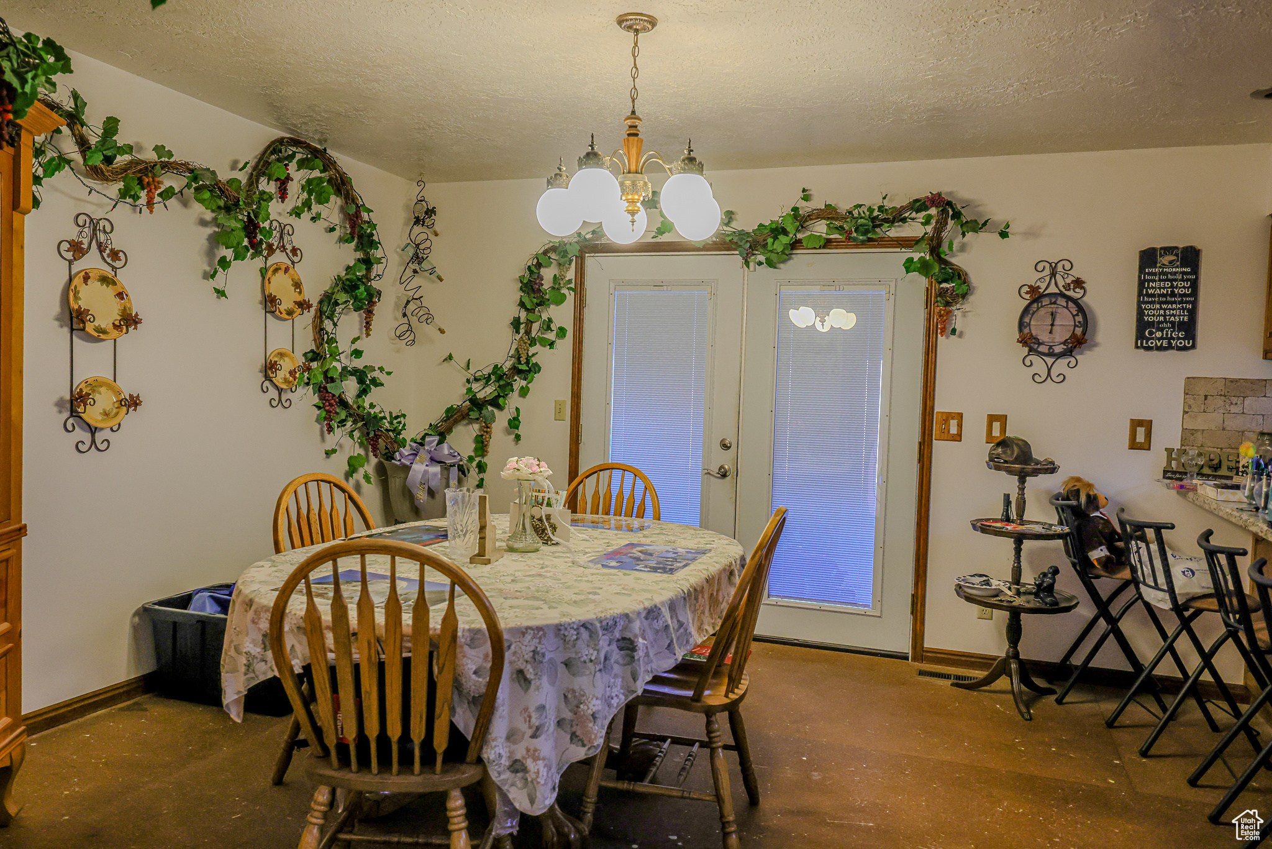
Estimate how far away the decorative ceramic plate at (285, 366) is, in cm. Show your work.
Edge pixels: (283, 348), (283, 388)
Physical span: about 17.5 cm
Span in pixels = 388 - 348 = 40 px
Focal length: about 870 px
Depth = focal length * physical span / span in pixels = 870 * 17.5 / 40 = 380.6 cm
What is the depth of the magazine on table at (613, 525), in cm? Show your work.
Edge pixels: (570, 520), (652, 526)
Physical span: about 28.4 cm
Span in pixels = sqrt((652 - 570)^2 + (526 - 520)^2) = 82 px
Depth = focal length * physical span / span in pixels = 870 * 28.4 / 82 = 301.3 cm
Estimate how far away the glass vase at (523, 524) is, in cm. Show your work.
Edge pixels: (533, 481), (519, 552)
Physical span: about 20.9 cm
Span in pixels = sqrt((533 - 519)^2 + (552 - 481)^2) = 72 px
Depth = focal length * physical span / span in pixels = 870 * 20.9 / 72 = 252.5 cm
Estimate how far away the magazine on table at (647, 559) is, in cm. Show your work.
Edge pixels: (587, 561), (708, 551)
Physical span: about 34.5 cm
Span in pixels = sqrt((708 - 587)^2 + (561 - 551)^2) = 121 px
Depth = focal length * physical span / span in pixels = 870 * 34.5 / 121 = 248.1 cm
